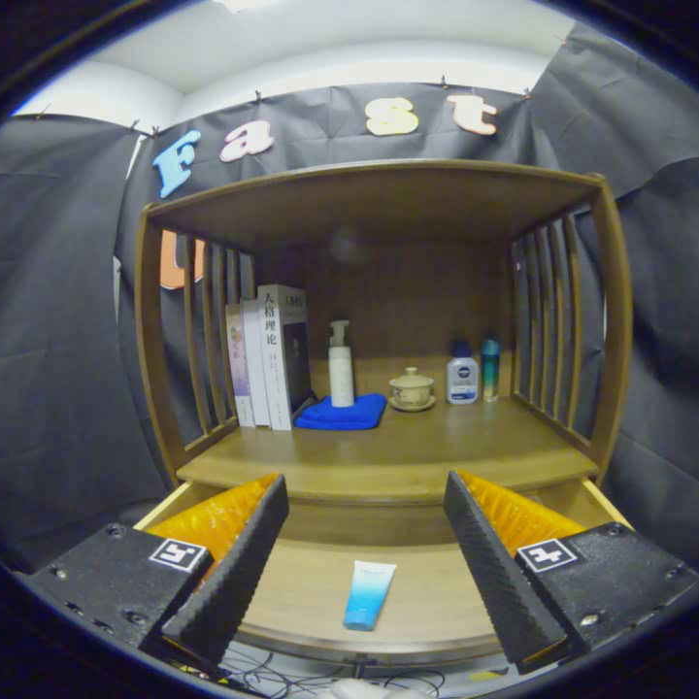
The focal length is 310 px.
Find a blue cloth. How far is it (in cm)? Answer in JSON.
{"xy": [322, 416], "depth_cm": 51.7}
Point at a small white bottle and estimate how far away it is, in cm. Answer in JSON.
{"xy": [461, 367], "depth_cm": 59.0}
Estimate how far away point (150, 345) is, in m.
0.313
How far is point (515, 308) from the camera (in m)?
0.576
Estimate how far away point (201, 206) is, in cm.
29.5
